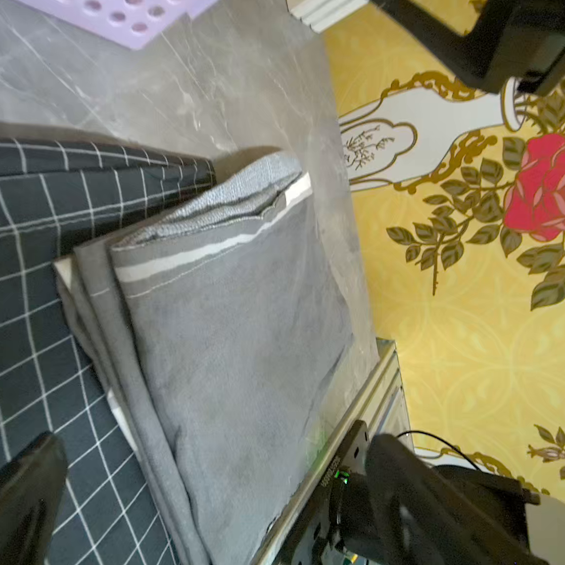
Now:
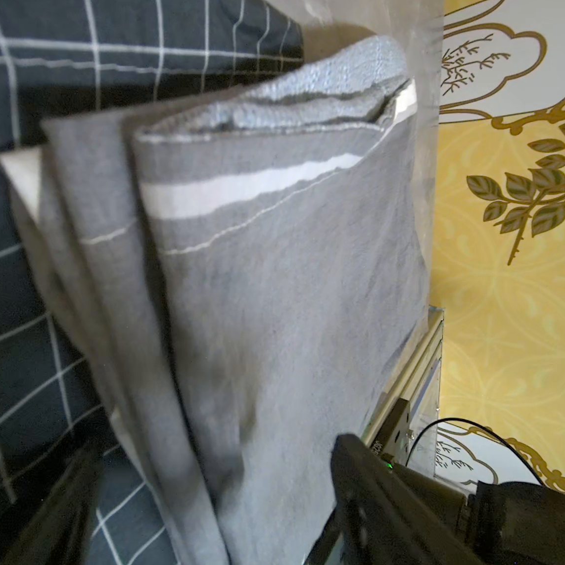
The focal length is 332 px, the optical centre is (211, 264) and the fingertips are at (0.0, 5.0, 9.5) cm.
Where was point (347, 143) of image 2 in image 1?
[237, 229]
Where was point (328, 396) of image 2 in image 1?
[265, 401]
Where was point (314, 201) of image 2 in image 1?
[227, 264]
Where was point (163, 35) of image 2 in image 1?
[122, 197]
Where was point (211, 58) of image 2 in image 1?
[149, 199]
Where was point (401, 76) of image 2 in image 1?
[294, 173]
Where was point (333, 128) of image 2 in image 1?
[221, 225]
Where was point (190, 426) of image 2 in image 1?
[150, 396]
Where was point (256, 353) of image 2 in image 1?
[194, 359]
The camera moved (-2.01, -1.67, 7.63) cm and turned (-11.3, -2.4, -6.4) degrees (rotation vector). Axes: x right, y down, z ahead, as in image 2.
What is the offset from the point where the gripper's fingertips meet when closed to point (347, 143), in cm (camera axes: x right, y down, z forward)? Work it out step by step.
Match in image 1: (237, 229)
Lens distortion: small
Corrected for the turn = (237, 229) rotated by (11.3, 2.4, 6.4) degrees = (260, 164)
Shift in x = 260 - 347 = -87 px
Pixels from centre = 260 - 211 = 49 px
Depth = (focal length · move right - pixels from centre · move ahead) / shift = (332 · (-2.01) - 49 · 7.63) / (-87) = (-667.32 - 373.87) / (-87) = -1041.19 / (-87) = 12.0 cm
Right of the camera ≈ 4.9 cm
Down from the camera ≈ -4.1 cm
Offset = (right, down, depth) - fingertips = (4.9, -4.1, 12.0) - (0.0, 5.0, 9.5) = (4.9, -9.1, 2.5) cm
Would closing now pinch that exact spot? no
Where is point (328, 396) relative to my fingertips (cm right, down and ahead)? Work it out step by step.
Match in image 1: (265, 401)
Lens distortion: small
Corrected for the turn = (265, 401) rotated by (11.3, 2.4, 6.4) degrees = (264, 336)
Shift in x = 264 - 328 = -64 px
Pixels from centre = 264 - 211 = 53 px
Depth = (focal length · move right - pixels from centre · move ahead) / shift = (332 · (-2.01) - 53 · 7.63) / (-64) = (-667.32 - 404.39) / (-64) = -1071.71 / (-64) = 16.7 cm
Right of the camera ≈ 5.9 cm
Down from the camera ≈ 6.2 cm
Offset = (right, down, depth) - fingertips = (5.9, 6.2, 16.7) - (0.0, 5.0, 9.5) = (5.9, 1.2, 7.2) cm
Would closing now pinch that exact spot? no
